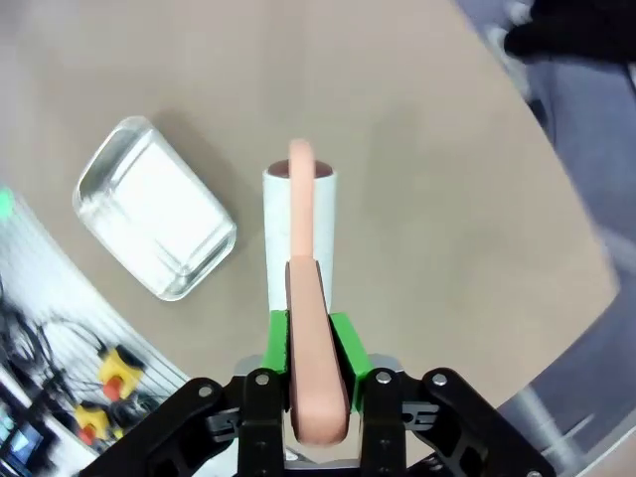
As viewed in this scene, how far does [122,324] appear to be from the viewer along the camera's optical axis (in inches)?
24.91

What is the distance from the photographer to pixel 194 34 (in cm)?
34.9

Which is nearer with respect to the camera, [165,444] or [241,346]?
[165,444]

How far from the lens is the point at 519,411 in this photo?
1.618 m

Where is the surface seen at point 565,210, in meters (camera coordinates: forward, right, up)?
(0.419, 0.344, 0.048)

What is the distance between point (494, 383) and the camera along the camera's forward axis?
0.507m

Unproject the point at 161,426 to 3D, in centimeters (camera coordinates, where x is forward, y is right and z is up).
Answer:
(8.4, -4.4, -5.0)

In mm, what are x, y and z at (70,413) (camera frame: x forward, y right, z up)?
(694, -642, -436)

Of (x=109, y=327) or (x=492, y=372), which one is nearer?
(x=492, y=372)

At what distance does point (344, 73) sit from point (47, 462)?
1.225 m

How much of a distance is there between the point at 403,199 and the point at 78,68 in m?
0.452

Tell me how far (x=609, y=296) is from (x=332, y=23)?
59.7 centimetres

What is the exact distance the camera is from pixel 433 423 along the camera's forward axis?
0.102 metres

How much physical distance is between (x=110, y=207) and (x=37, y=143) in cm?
16.1

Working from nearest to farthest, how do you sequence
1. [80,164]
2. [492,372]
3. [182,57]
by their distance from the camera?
[182,57] < [80,164] < [492,372]

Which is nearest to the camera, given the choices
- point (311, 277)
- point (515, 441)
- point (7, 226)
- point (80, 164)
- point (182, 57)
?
point (515, 441)

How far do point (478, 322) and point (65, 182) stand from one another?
23.88 inches

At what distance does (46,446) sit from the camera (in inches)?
26.91

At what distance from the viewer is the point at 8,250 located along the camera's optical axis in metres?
0.580

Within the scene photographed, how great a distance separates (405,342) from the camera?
47.4 cm

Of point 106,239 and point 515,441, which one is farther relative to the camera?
point 106,239

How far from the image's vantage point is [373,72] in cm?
36.8

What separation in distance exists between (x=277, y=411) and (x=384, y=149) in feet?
1.152
